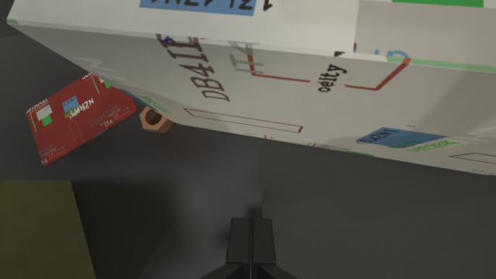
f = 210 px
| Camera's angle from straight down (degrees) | 13 |
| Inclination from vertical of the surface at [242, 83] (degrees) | 0 |
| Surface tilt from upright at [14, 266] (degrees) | 0 |
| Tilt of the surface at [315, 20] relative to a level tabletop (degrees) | 0 |
